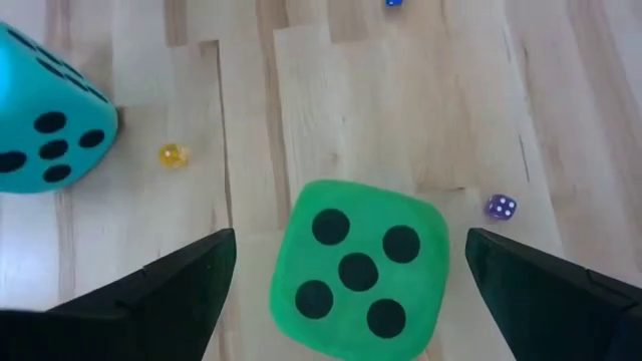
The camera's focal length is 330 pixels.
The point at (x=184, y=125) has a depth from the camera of 9.7 in.
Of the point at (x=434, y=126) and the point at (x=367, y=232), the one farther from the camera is the point at (x=434, y=126).
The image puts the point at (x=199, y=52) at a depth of 10.0 in.
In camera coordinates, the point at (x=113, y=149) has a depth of 9.7 in.
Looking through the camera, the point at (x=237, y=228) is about 9.1 in away.
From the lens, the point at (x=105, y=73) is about 10.1 in away.
